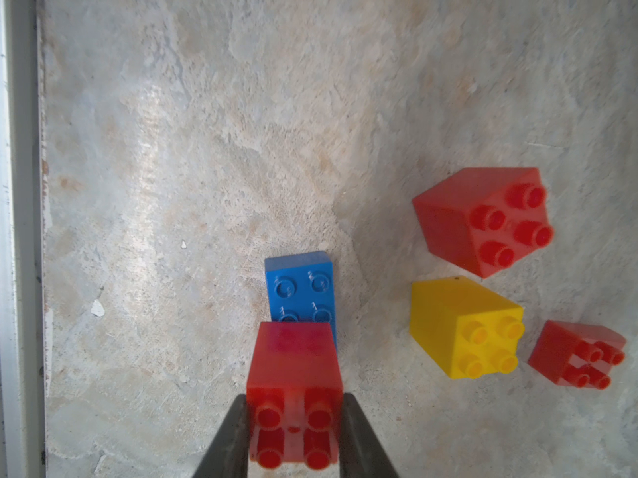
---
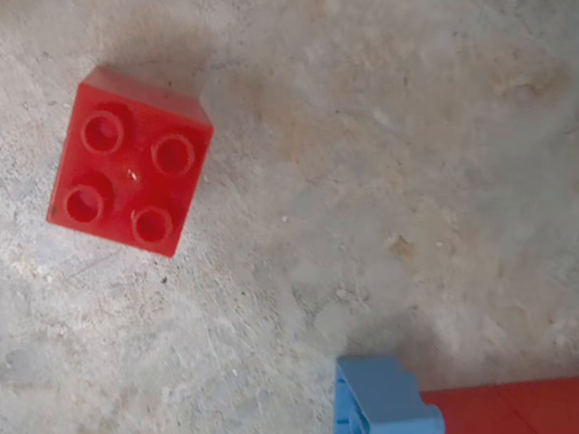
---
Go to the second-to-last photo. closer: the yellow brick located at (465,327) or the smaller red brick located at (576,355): yellow brick
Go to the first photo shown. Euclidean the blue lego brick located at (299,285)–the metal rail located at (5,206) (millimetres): 136
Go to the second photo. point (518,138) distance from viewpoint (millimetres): 184
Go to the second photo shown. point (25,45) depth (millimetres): 136
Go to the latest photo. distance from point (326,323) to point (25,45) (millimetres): 127
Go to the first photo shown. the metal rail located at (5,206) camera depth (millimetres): 107
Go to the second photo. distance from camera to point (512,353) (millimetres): 213
